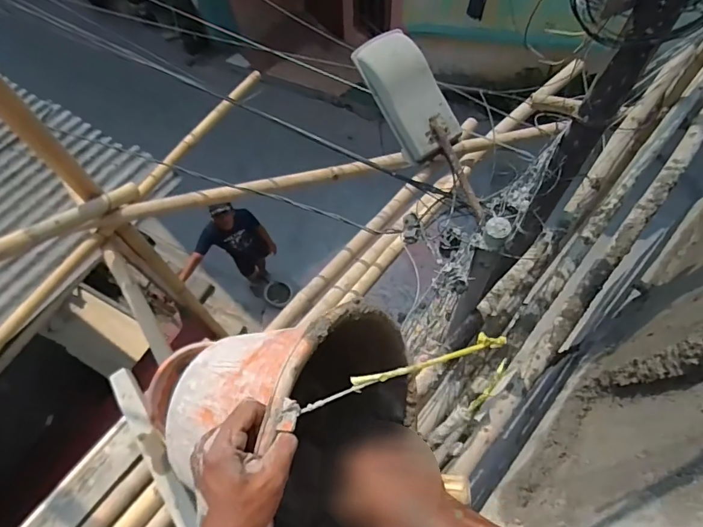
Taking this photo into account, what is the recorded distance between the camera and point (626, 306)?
1446mm

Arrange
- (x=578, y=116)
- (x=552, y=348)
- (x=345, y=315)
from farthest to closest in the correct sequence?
1. (x=552, y=348)
2. (x=578, y=116)
3. (x=345, y=315)

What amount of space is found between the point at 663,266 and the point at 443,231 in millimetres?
780

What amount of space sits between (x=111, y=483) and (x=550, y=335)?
4.269 ft

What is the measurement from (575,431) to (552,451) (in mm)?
79

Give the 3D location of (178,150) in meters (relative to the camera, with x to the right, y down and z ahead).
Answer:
(-0.637, -0.415, 1.676)

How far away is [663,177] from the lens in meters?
1.510

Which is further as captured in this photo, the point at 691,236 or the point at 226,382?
the point at 691,236

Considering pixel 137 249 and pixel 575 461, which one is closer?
pixel 575 461

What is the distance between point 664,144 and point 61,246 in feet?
7.433

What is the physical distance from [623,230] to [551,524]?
92.9cm

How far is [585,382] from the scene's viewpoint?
1293mm

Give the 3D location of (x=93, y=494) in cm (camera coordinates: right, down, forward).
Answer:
(-69.2, 62.0, 122.3)

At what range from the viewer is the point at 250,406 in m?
0.357

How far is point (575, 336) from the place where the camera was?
1.865m

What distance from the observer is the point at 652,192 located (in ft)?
4.901

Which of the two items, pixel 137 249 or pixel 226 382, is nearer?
pixel 226 382

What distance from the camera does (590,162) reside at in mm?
1546

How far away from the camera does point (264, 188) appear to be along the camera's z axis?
162.0cm

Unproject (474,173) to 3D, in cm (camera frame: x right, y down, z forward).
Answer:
(47.4, -34.7, 175.6)

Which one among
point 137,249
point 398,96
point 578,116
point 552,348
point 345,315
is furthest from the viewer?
point 137,249

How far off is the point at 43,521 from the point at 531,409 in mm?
1519

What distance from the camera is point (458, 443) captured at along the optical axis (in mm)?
1262
